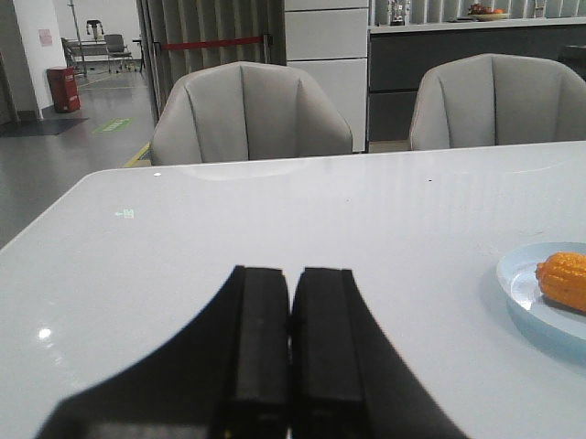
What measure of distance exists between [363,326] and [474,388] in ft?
0.977

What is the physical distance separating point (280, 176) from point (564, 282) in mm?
498

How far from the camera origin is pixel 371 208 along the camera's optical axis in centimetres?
65.7

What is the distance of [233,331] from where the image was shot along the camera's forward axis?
0.084 metres

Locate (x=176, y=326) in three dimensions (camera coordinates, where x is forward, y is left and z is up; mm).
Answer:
(418, 109, -118)

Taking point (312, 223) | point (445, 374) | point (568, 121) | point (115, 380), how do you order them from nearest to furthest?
point (115, 380) < point (445, 374) < point (312, 223) < point (568, 121)

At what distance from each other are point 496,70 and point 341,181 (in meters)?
0.603

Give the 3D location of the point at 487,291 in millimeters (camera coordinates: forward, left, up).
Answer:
(450, -193, -92)

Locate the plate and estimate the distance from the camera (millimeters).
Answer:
(522,284), 455 millimeters

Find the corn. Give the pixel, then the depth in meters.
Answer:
(566, 279), 0.406 meters

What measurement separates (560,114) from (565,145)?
0.178 metres

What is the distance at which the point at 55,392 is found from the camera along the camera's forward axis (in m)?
0.349

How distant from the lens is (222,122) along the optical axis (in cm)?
115.3

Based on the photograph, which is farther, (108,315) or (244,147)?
(244,147)

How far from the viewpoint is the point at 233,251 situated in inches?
21.77

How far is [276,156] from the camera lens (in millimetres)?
1177

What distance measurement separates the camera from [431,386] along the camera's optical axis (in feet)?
1.120

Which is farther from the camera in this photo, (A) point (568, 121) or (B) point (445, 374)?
(A) point (568, 121)

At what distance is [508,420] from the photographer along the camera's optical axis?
0.308 m
